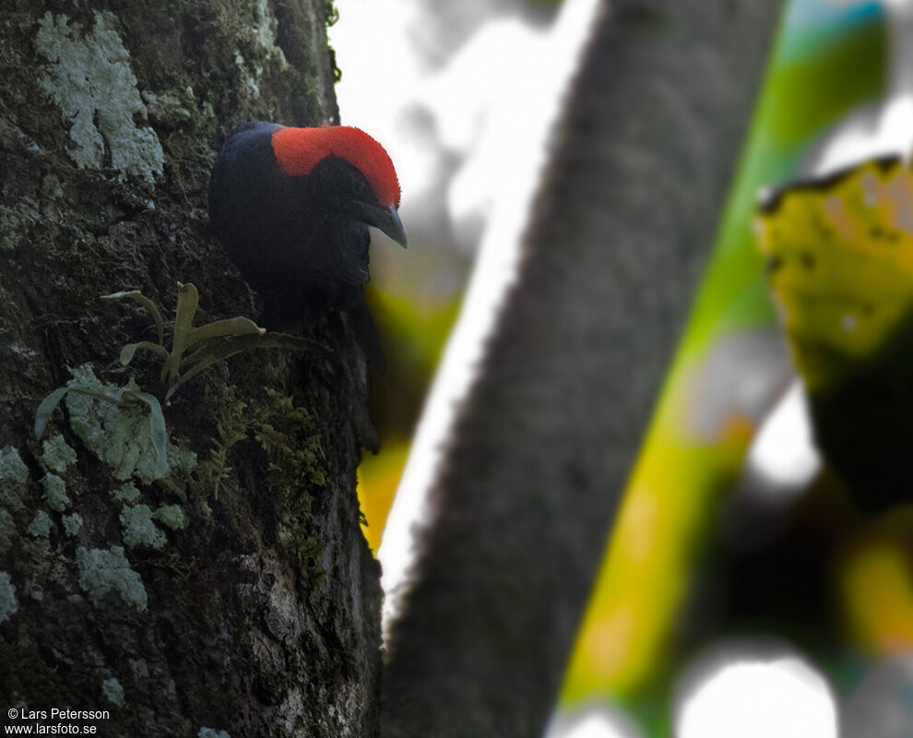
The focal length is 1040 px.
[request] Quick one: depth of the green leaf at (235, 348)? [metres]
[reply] 0.24 m.
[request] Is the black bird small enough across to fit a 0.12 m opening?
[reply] Yep.
